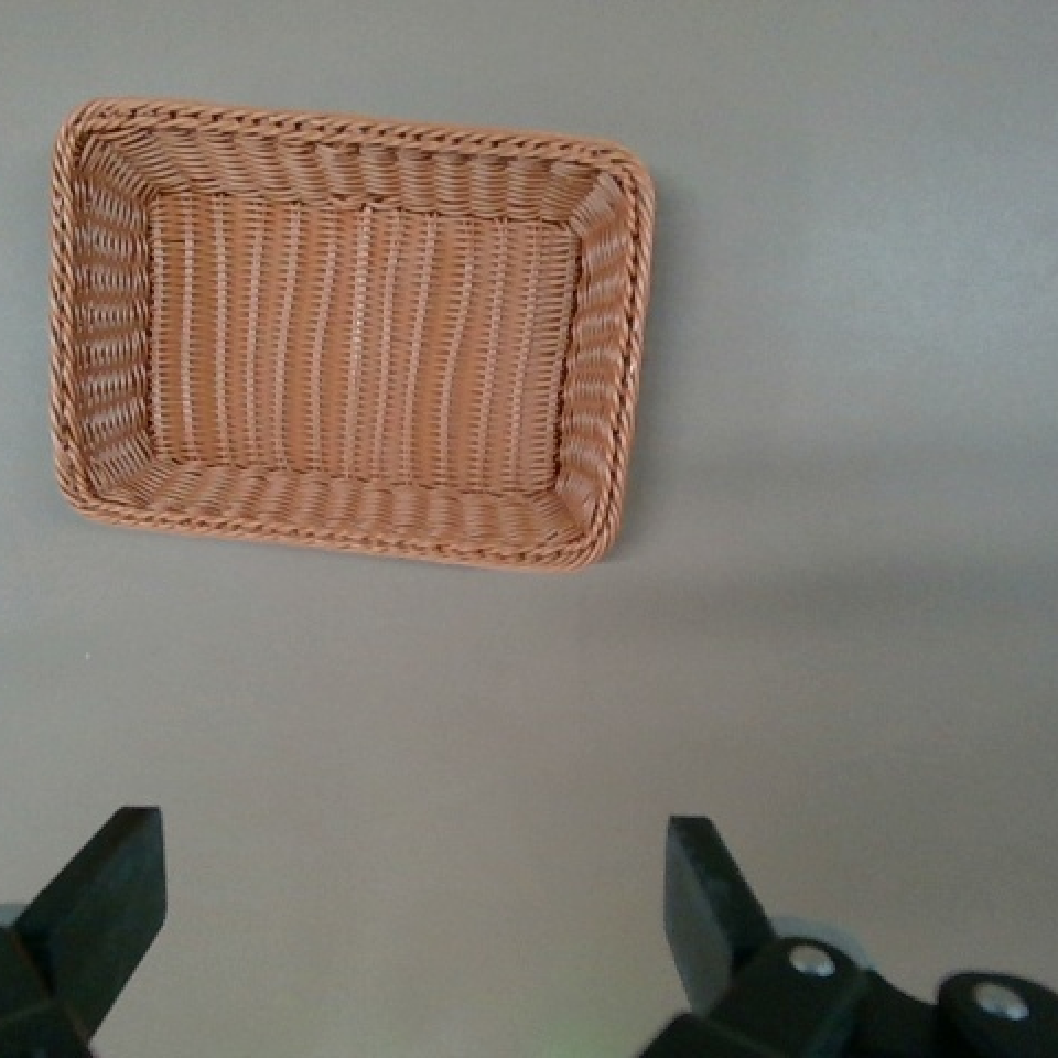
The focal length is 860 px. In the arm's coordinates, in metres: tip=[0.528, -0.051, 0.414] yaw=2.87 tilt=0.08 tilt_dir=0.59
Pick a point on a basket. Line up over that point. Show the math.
Basket: pixel (342, 331)
Where the gripper would land: (482, 556)
Error right in the image ≈ -0.089 m
Error up in the image ≈ 0.138 m
Image right, in the arm's axes = (cos(yaw), sin(yaw)) = (cos(2.87), sin(2.87)) = (-0.963, 0.268)
Image up, in the arm's axes = (-sin(yaw), cos(yaw)) = (-0.268, -0.963)
Move = error right * image right + error up * image up = -0.089 * (-0.963, 0.268) + 0.138 * (-0.268, -0.963) = (0.049, -0.157) m
Goal = tip + move = (0.528, -0.051) + (0.049, -0.157) = (0.577, -0.208) m
Length of the move = sqrt(0.049^2 + (-0.157)^2) = 0.164 m
Lined up to begin with (within 0.02 m)? 0.164 >= 0.02, so no
